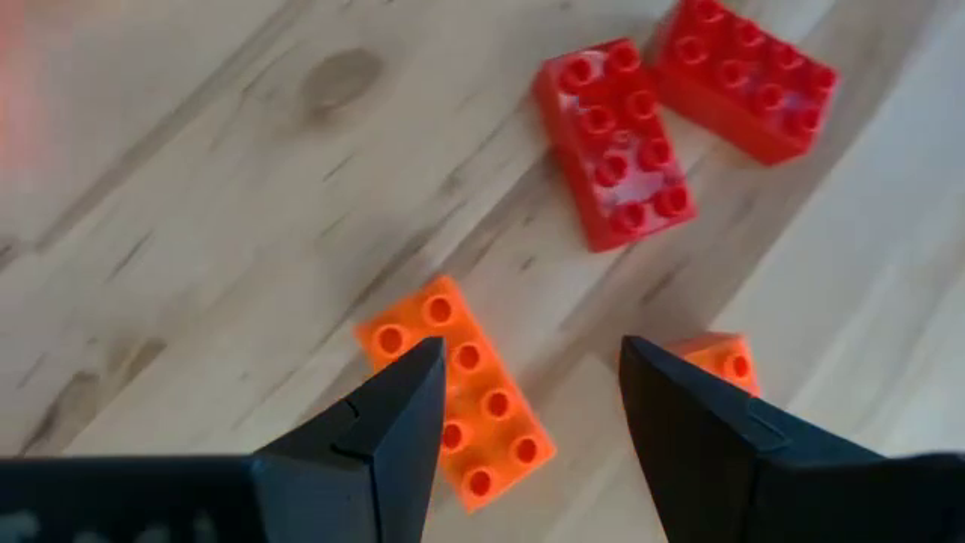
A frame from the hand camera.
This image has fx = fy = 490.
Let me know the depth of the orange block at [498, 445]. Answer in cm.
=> 14.2
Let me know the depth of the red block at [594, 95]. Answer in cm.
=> 15.4
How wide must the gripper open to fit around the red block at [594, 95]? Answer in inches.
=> 1.3
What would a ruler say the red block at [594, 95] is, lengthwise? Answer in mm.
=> 61
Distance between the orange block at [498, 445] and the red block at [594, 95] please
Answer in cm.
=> 11.1
